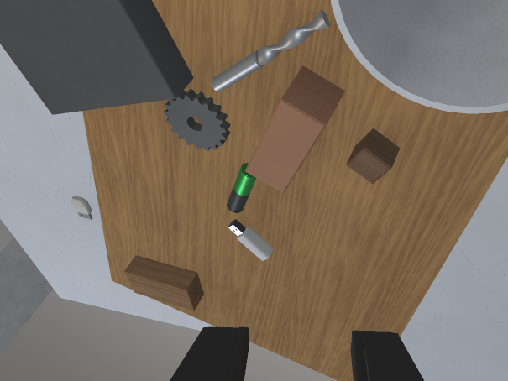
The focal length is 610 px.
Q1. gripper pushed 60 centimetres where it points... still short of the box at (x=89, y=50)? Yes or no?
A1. No.

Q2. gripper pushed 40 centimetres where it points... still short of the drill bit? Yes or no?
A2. No.

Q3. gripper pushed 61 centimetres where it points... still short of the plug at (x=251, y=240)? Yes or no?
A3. No.

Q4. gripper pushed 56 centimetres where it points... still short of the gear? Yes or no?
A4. No.

